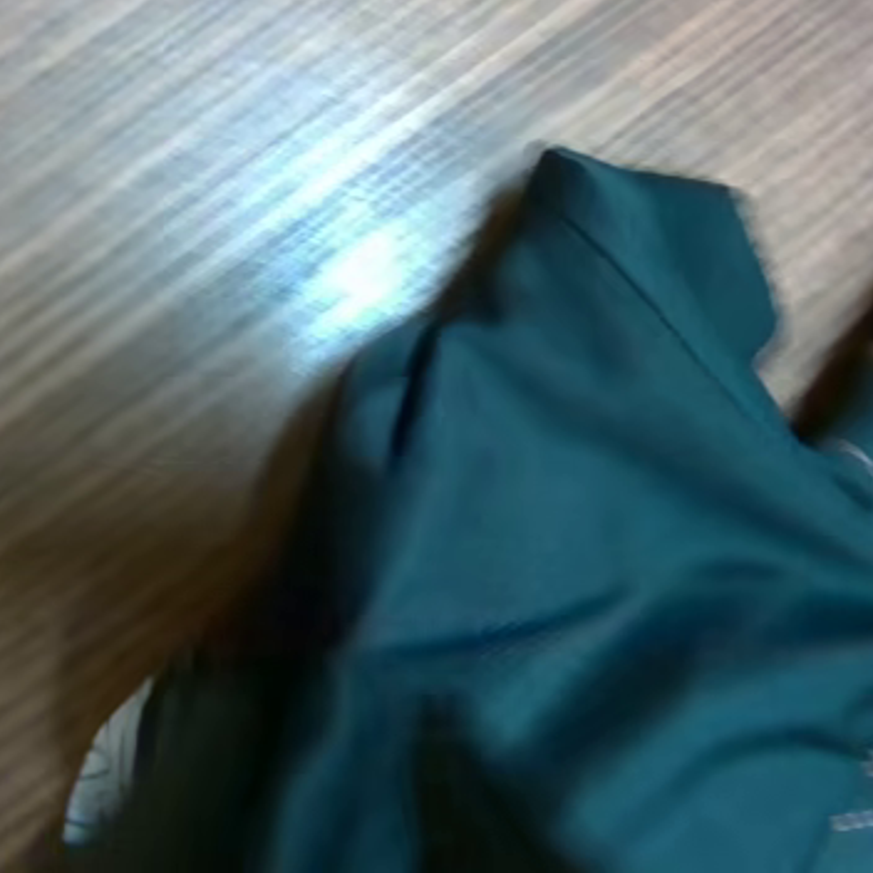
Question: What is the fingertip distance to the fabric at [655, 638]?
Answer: Approx. 0.069 m.

